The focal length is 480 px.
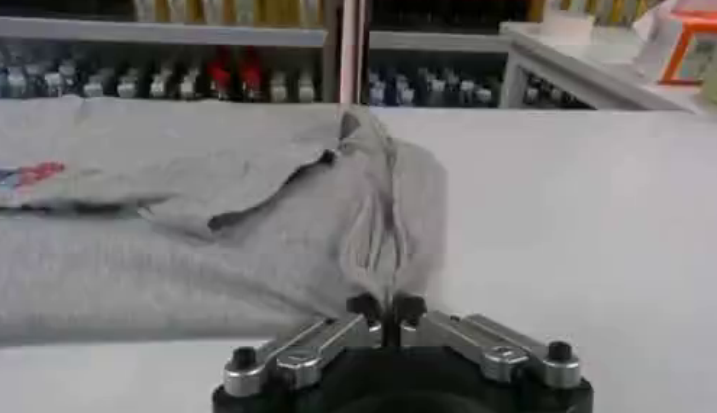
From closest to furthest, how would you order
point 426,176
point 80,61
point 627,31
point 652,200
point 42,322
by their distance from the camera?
point 42,322 → point 426,176 → point 652,200 → point 627,31 → point 80,61

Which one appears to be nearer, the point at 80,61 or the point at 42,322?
the point at 42,322

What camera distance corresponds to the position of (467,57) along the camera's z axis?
4.624 ft

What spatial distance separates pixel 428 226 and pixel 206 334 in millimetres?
135

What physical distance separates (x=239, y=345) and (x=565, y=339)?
14.9 centimetres

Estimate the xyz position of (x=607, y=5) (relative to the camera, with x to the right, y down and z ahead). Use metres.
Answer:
(0.660, -0.533, 1.235)

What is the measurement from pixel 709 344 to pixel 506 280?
0.323ft

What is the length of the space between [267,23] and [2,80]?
2.111 ft

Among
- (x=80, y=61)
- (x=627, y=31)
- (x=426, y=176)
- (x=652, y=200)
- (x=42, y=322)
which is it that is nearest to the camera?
(x=42, y=322)

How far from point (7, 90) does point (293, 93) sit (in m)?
0.66

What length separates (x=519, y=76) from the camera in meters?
1.07

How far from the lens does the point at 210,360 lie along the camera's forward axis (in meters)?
0.20

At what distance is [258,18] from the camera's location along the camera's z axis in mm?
1127

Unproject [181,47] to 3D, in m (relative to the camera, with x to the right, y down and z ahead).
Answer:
(-0.476, -0.430, 1.304)

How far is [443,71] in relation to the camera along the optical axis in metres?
1.37

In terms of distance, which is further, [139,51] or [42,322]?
[139,51]

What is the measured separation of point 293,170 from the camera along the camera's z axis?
0.30 meters

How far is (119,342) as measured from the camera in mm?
206

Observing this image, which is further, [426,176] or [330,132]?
[330,132]

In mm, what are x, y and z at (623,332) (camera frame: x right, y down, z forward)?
(128, 61, 226)

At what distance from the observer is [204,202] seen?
27.5 cm

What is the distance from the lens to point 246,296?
226mm

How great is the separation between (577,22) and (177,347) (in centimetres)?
99.5
